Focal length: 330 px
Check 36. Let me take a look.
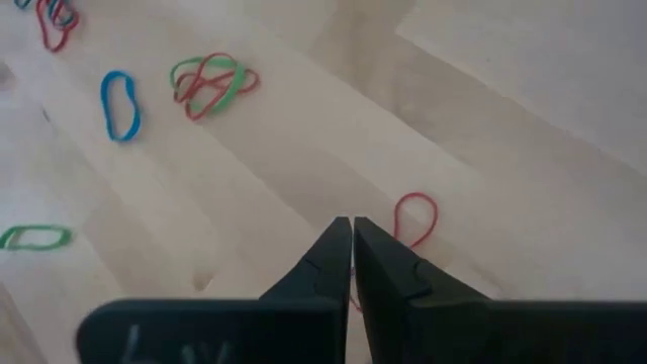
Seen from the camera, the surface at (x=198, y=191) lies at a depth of 25.5 cm.
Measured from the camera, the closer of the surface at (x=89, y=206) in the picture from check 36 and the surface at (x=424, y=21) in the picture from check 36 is the surface at (x=424, y=21) in the picture from check 36.
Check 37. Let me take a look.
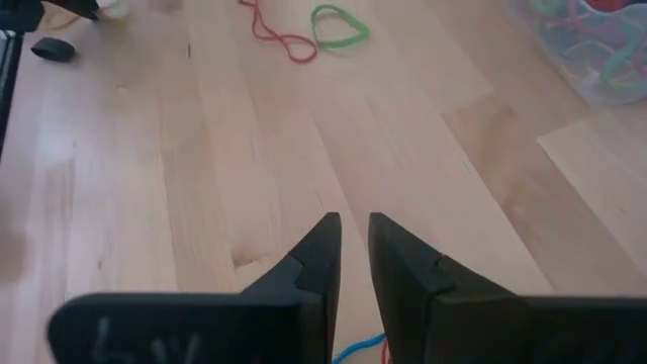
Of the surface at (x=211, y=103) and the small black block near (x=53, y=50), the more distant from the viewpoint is the small black block near (x=53, y=50).
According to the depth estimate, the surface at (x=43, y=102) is 37.6 cm from the camera.
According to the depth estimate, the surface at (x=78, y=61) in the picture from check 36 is 32.6 cm from the camera.
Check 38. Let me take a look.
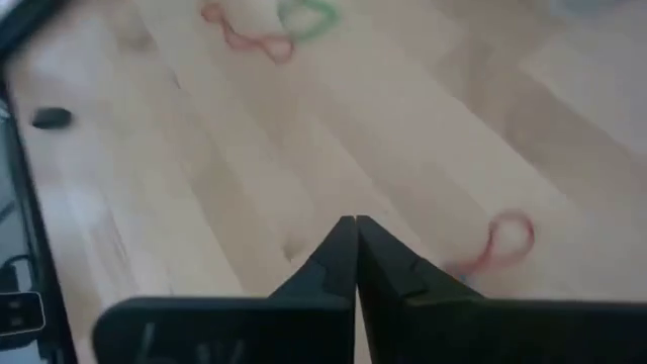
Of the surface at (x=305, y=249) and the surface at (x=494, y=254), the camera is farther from the surface at (x=305, y=249).
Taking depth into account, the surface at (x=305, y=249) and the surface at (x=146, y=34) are 35.8 cm apart.
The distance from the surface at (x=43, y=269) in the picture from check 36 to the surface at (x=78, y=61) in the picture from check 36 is 20.2 cm.
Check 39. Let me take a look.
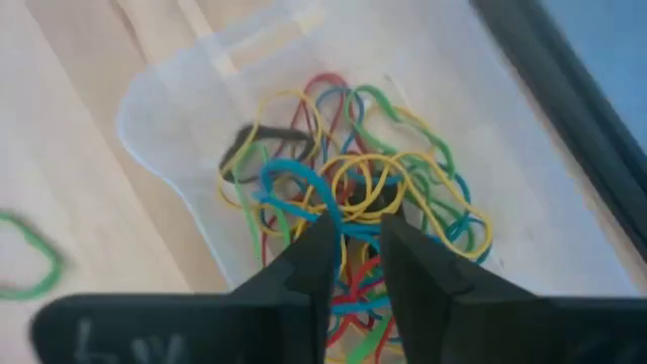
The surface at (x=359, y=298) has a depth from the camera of 16.7 cm.
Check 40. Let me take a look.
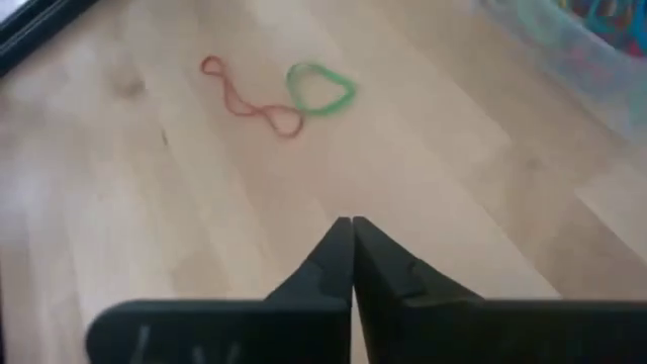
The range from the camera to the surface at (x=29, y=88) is 44.4 cm.
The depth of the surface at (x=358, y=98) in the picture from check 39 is 20.1 cm.
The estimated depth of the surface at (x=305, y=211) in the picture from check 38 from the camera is 27.4 cm.
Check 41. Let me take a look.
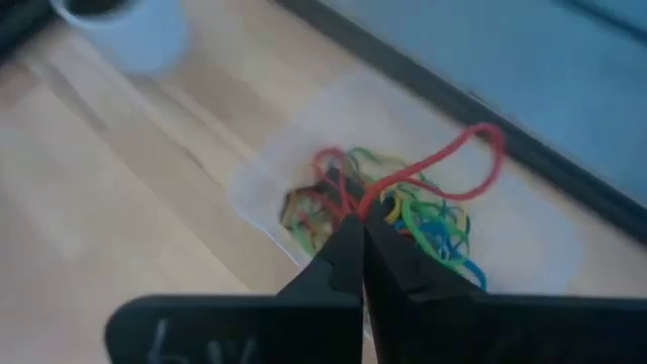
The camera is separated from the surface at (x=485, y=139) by 31.3 cm.
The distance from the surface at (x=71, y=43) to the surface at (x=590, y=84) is 56.6 cm.
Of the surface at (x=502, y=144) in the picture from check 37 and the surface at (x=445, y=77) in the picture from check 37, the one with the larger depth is the surface at (x=445, y=77) in the picture from check 37.
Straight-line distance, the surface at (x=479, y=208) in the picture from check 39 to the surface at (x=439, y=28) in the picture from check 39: 11.4 cm.
